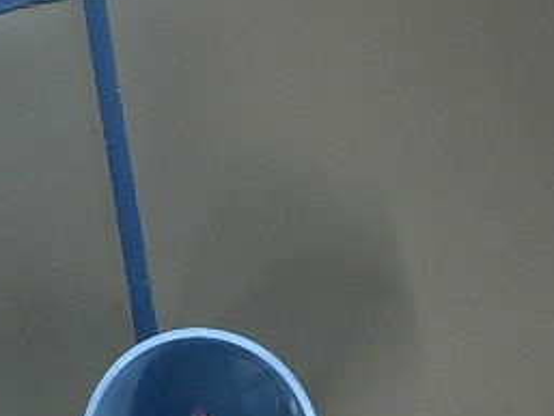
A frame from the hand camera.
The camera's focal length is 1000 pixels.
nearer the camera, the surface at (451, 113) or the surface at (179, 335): the surface at (179, 335)
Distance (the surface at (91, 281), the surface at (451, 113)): 16.9 cm
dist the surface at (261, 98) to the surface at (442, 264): 10.3 cm
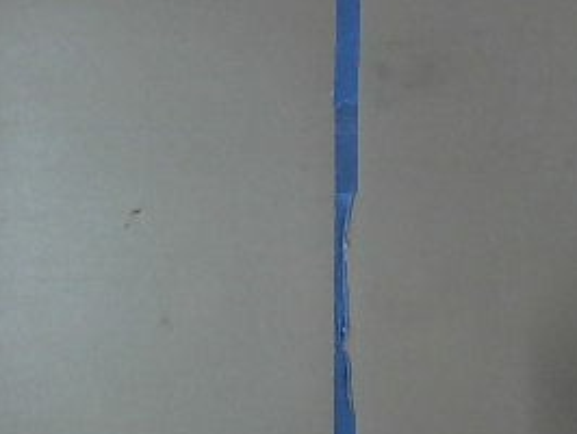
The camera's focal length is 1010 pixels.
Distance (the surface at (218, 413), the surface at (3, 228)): 12.7 cm
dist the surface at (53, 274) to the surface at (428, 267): 16.6 cm
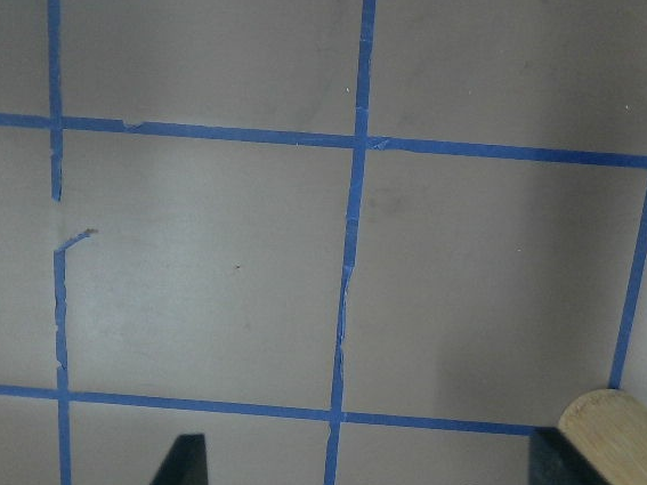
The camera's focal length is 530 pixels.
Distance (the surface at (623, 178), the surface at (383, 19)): 22.5 cm
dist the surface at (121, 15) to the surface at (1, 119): 12.9 cm
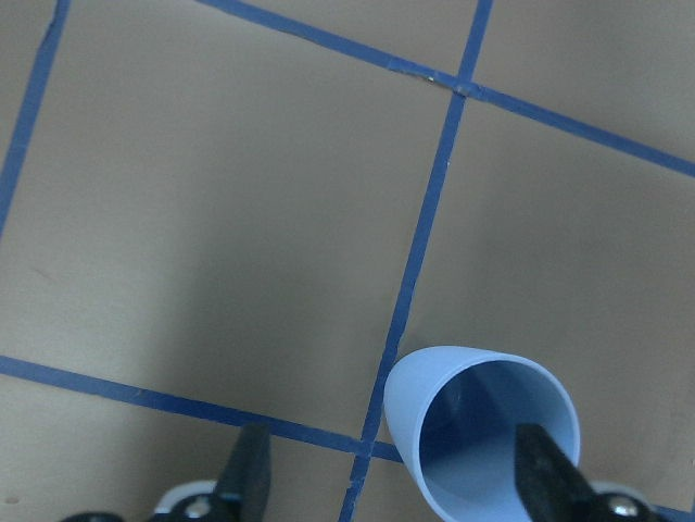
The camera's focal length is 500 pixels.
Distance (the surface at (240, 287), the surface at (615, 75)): 28.8 cm
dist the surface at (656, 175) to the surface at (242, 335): 29.8 cm
